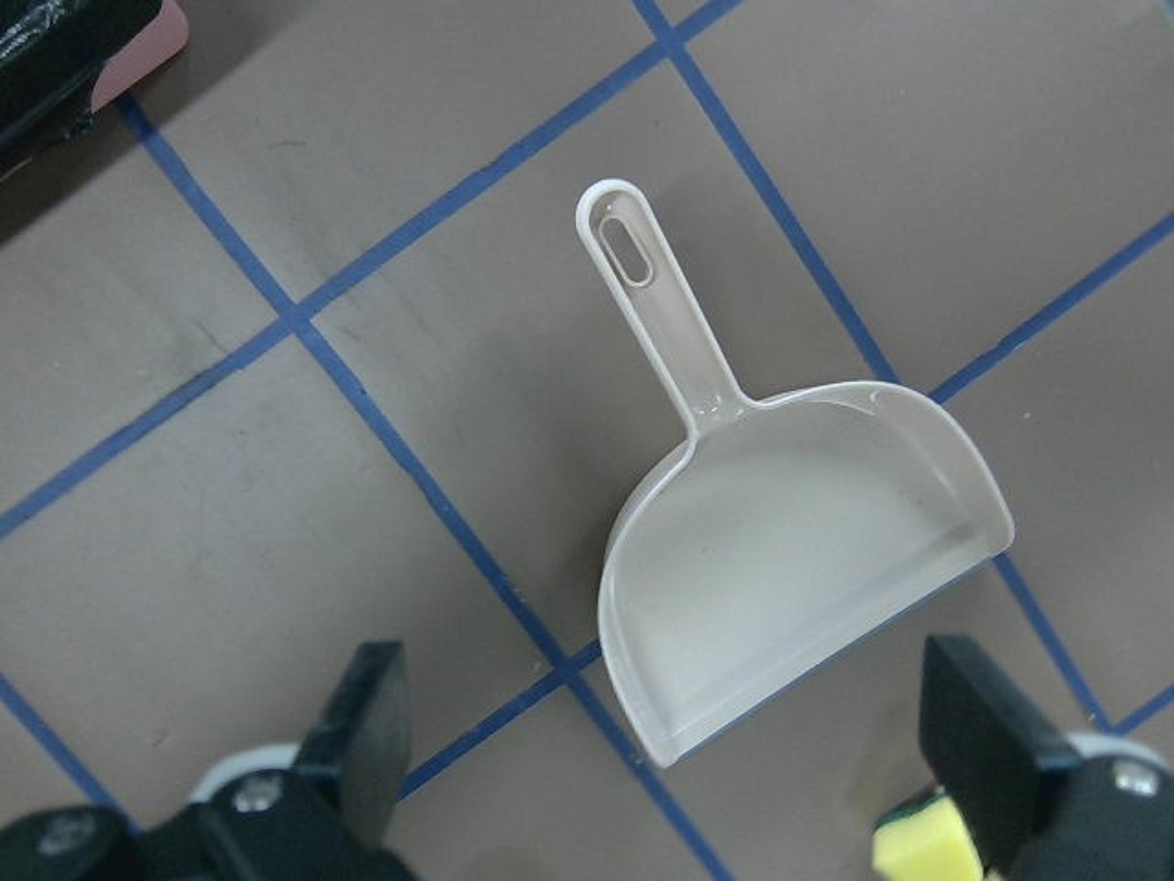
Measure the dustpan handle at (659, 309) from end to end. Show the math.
Actual size ~ 14.4 cm
Endpoints: (596, 184), (718, 425)
Size in the image = sqrt((718 - 596)**2 + (425 - 184)**2) = 270 px
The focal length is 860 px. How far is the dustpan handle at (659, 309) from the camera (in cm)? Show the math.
Depth = focal length * actual size / size in the image = 860 * 14.4 / 270 = 45.9 cm
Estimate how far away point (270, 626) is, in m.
0.459
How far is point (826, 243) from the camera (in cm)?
46.8
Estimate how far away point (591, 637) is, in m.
0.481
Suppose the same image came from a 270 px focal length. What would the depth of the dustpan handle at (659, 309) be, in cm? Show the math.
Depth = focal length * actual size / size in the image = 270 * 14.4 / 270 = 14.4 cm
